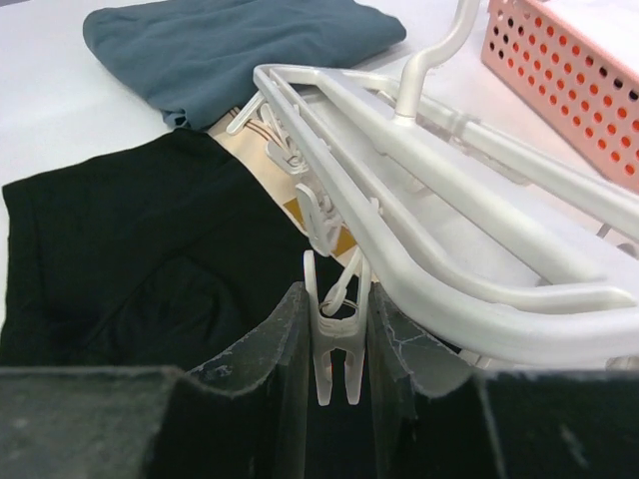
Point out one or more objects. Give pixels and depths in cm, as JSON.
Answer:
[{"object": "black fabric", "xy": [122, 249], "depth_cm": 30.4}, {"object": "small white clip", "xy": [337, 328], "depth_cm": 13.8}]

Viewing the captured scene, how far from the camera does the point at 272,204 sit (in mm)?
327

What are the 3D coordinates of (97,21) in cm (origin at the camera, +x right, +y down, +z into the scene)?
(-21.3, -21.0, 42.5)

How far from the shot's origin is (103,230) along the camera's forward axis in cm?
31.5

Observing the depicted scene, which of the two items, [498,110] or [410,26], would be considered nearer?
[498,110]

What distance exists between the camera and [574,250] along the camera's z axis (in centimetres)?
12.6

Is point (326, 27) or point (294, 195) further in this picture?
point (326, 27)

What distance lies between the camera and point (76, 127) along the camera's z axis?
15.16 inches

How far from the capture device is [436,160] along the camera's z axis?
18.3 centimetres

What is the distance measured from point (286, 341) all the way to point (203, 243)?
0.225 meters

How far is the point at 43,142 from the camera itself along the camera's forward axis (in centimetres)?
37.5

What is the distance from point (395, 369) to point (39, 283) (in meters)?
0.293

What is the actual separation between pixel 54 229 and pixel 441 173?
10.96 inches

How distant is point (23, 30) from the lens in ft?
1.550

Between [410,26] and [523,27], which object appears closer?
[523,27]

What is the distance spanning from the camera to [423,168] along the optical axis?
0.622 feet

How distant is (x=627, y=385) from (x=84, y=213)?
35.3 cm

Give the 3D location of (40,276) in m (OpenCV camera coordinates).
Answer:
(-0.185, 0.025, 0.296)
